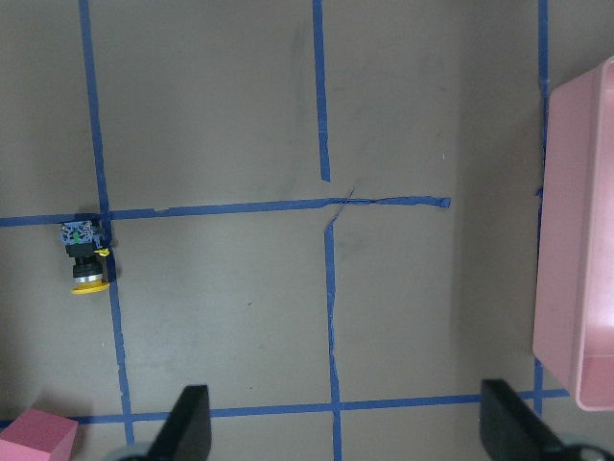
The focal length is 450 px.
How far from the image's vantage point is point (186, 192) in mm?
484

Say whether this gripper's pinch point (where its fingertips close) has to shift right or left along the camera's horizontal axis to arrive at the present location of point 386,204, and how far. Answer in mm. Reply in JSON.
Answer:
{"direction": "right", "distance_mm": 73}

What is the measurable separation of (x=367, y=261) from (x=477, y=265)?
0.401 ft

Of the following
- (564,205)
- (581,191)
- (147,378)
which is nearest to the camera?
(581,191)

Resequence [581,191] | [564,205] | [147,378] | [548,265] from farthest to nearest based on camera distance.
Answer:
[147,378]
[548,265]
[564,205]
[581,191]

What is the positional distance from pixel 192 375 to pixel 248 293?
0.117m

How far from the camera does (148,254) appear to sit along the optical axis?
49.3 cm

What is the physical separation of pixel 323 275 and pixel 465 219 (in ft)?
0.550

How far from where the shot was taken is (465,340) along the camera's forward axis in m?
0.507

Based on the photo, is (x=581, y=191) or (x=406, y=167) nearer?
(x=581, y=191)

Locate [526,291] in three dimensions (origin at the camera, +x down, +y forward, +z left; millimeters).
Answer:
(67, 500, -245)

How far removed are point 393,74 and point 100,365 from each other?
0.459 meters

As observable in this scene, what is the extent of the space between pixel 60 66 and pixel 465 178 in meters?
0.446

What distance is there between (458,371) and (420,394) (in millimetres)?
51

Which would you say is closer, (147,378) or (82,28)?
(82,28)

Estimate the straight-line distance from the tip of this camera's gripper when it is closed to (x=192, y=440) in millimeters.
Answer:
57

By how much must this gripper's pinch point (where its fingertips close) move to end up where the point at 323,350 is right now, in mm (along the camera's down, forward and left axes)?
(76, 347, -6)

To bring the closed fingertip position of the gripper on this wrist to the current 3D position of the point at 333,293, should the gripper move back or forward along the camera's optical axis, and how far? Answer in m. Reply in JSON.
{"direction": "forward", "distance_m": 0.339}

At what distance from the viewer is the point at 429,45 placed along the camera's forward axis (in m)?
0.465

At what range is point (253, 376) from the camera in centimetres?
51.1

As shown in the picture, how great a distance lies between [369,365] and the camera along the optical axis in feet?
1.674

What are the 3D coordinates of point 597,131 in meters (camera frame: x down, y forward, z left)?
(-0.087, 0.384, -0.250)

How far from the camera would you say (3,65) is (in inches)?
18.31

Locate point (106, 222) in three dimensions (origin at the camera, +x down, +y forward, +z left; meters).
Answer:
(-0.011, 0.488, 0.221)

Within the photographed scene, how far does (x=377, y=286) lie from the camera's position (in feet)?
1.637

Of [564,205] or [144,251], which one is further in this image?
[144,251]

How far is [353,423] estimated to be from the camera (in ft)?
1.703
